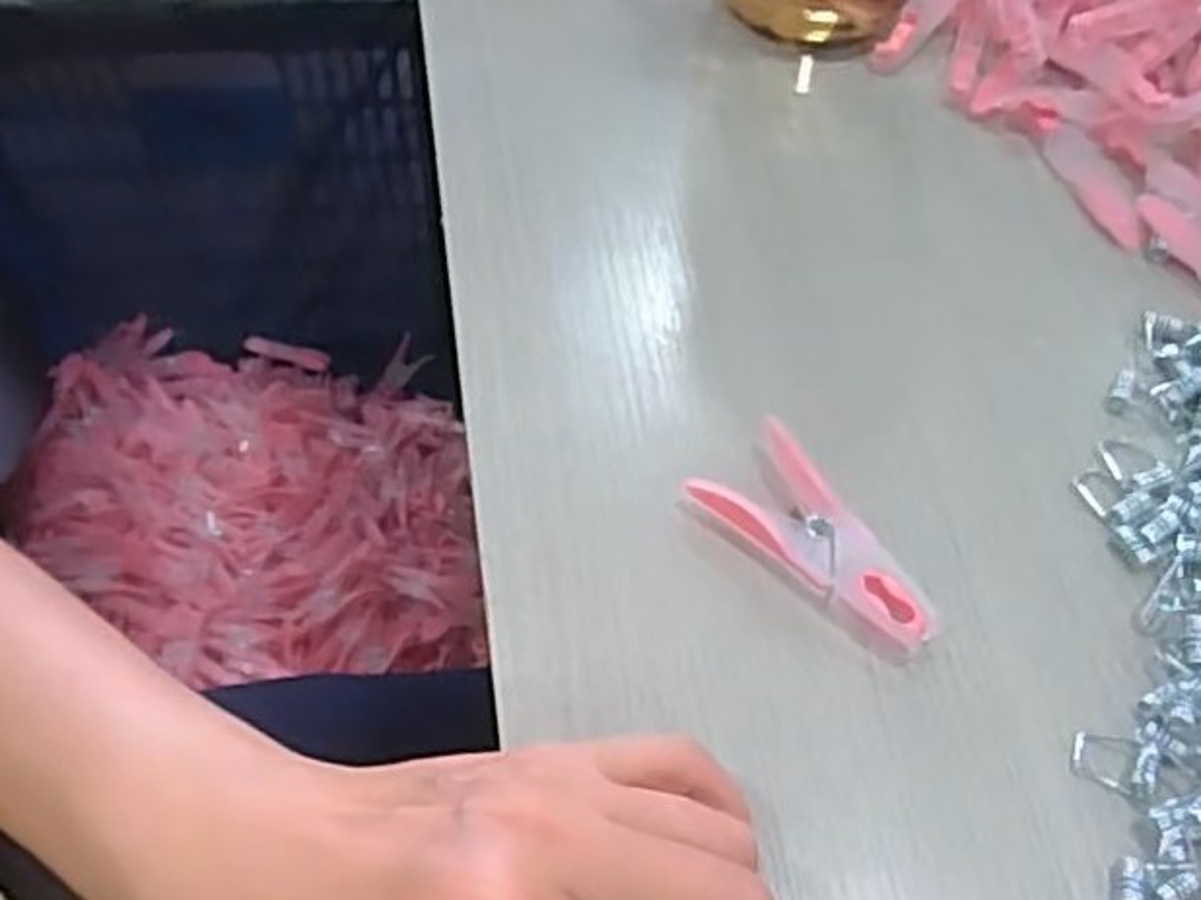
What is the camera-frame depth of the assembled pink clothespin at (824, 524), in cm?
33.6
